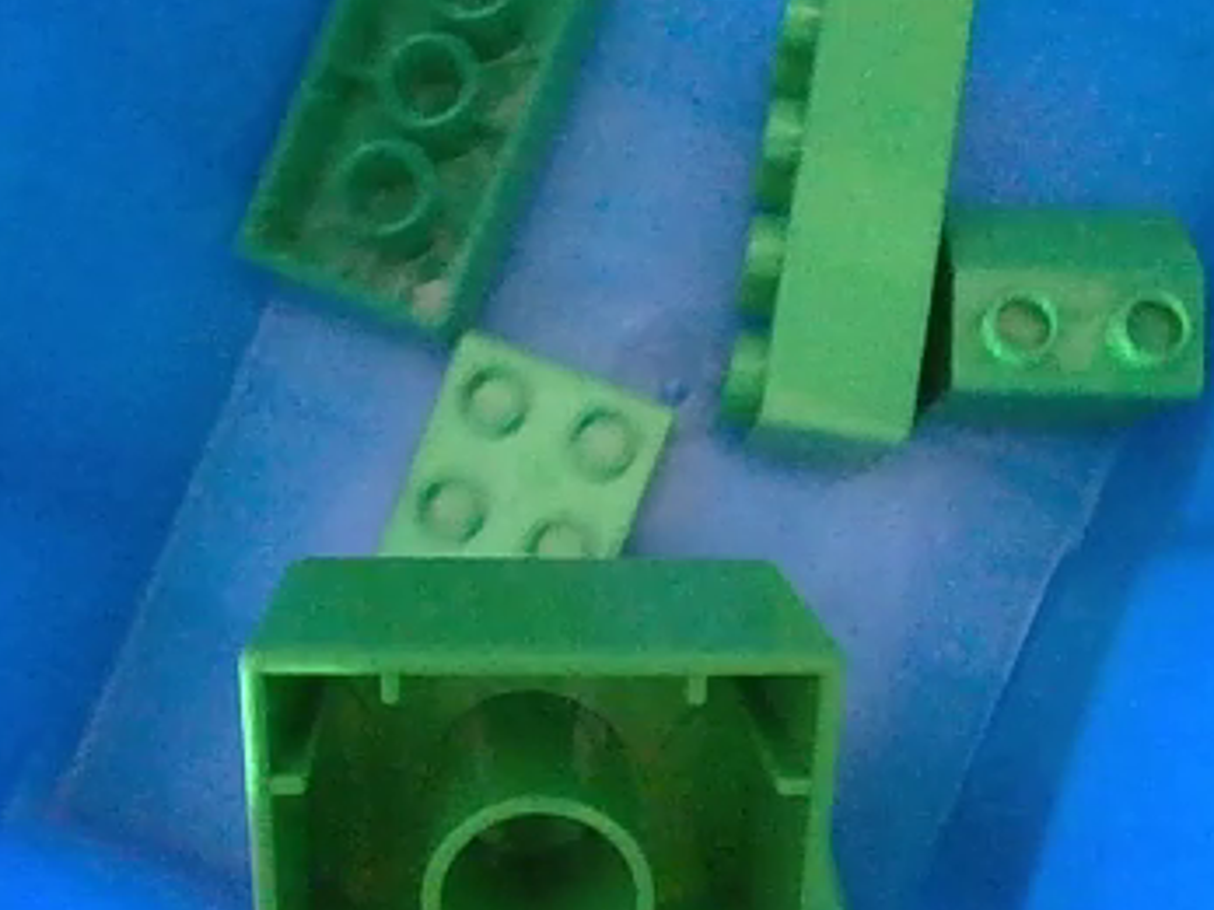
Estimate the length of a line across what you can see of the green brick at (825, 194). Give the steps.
Actual size ≈ 2.5 cm
Endpoints: (759, 184), (942, 212)
Size in pixels = √((942 - 759)² + (212 - 184)²) = 185 px
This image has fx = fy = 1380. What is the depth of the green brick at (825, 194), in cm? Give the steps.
Depth = focal length · actual size / size in pixels = 1380 · 2.5 / 185 = 18.6 cm
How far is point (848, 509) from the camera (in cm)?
20.2
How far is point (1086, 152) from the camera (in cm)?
20.0
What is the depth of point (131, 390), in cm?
18.0
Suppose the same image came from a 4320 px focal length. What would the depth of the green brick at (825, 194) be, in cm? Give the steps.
Depth = focal length · actual size / size in pixels = 4320 · 2.5 / 185 = 58.4 cm
